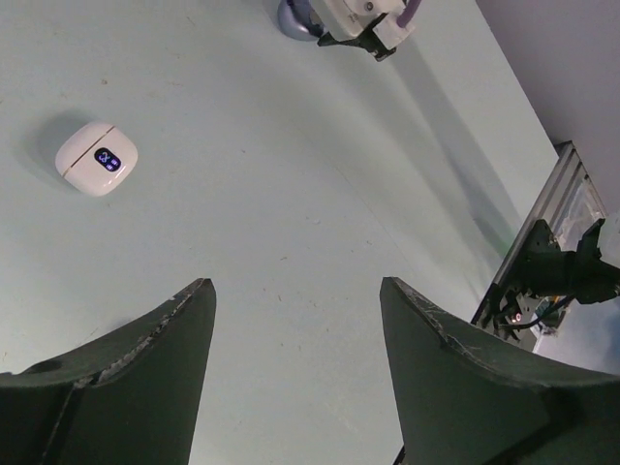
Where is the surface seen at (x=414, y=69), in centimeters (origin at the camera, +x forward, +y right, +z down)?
(55.1, 13.7, -21.6)

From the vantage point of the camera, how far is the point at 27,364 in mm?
274

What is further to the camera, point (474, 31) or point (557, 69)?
point (557, 69)

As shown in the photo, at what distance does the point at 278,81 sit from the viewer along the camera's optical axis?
42.4 cm

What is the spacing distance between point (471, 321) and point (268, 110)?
36.7 centimetres

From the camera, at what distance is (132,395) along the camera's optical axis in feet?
0.248

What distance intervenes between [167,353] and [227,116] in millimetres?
324

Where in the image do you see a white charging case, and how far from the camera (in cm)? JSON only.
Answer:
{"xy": [96, 158], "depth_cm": 29.5}

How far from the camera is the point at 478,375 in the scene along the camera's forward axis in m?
0.067

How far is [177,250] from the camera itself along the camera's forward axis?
0.342 metres

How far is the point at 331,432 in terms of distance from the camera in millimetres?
401

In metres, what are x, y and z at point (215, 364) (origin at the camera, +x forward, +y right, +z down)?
(0.346, -0.079, 0.111)

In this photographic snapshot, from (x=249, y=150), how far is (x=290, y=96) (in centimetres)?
8.1

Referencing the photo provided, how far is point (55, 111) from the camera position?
305 millimetres

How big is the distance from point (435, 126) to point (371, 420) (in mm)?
375

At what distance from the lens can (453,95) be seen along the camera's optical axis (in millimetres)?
591

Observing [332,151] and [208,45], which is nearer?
[208,45]

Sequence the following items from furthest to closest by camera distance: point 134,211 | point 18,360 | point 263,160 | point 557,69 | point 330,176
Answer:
1. point 557,69
2. point 330,176
3. point 263,160
4. point 134,211
5. point 18,360
